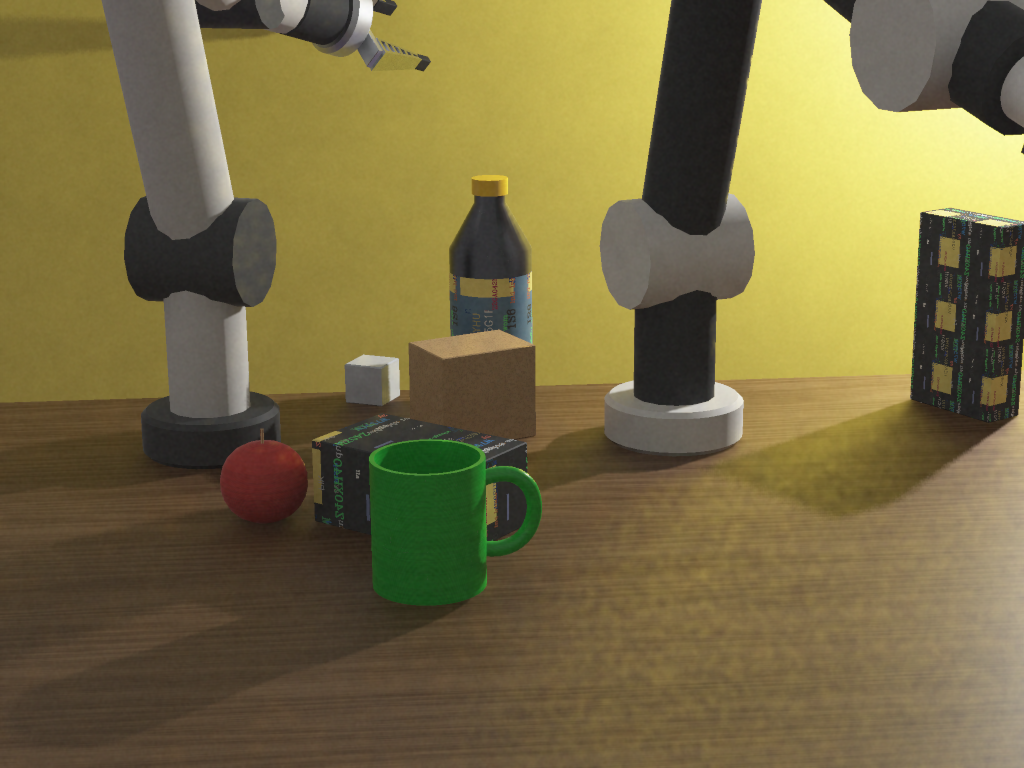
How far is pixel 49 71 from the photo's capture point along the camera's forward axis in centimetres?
182.4

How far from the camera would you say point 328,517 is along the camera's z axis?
1.251 meters

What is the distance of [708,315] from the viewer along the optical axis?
1395mm

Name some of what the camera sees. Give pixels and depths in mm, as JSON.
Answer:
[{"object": "box", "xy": [969, 314], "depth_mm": 1470}]

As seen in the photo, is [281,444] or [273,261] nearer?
[281,444]

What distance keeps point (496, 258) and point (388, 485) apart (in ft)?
1.345

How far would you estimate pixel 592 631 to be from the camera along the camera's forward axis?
107.3cm

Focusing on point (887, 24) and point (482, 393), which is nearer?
point (887, 24)

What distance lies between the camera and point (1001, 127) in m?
1.014

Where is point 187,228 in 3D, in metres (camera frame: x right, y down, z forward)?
(-0.239, -0.114, 1.331)

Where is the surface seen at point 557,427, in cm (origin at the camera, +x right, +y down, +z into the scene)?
(3.7, 3.5, 146.9)

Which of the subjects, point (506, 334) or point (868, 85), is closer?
point (868, 85)

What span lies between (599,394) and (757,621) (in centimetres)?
49.9

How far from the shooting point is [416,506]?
109.6cm

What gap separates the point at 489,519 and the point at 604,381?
769mm

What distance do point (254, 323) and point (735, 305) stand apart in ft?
1.691

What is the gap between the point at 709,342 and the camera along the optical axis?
140.2 centimetres

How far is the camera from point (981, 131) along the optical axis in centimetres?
192.7
